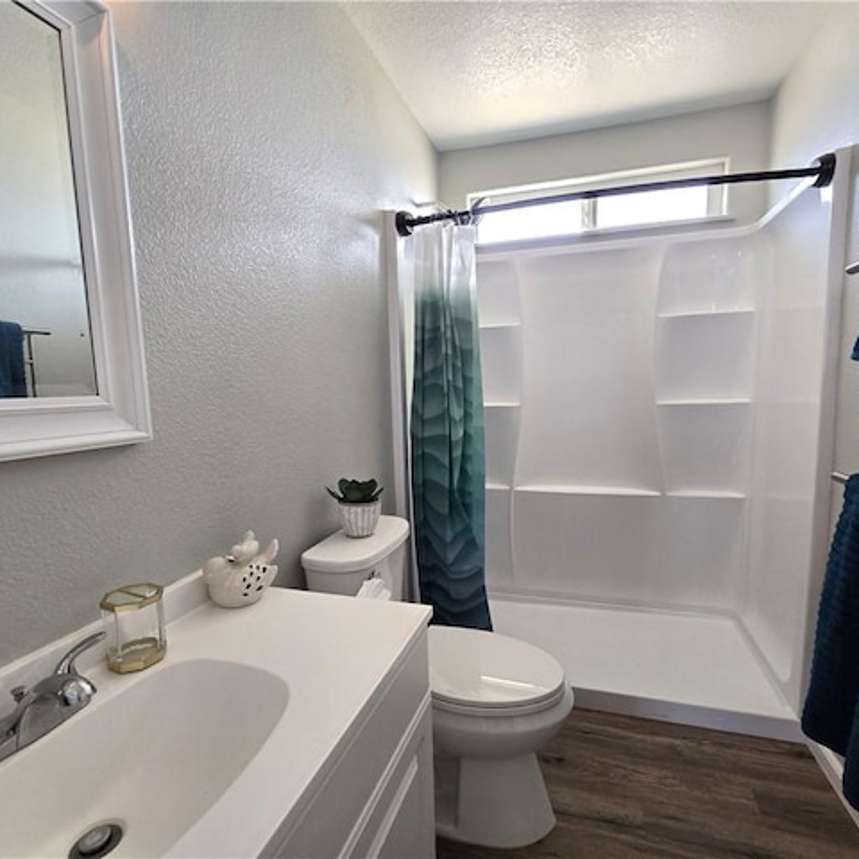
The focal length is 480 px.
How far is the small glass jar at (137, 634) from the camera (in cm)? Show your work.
Edge pixels: (134, 583), (134, 673)
Real span ~ 14.8 cm
Apparent span = 673 - 583 = 90 px
Distance from the camera = focal length * real span / apparent span = 480 * 14.8 / 90 = 78.9 cm
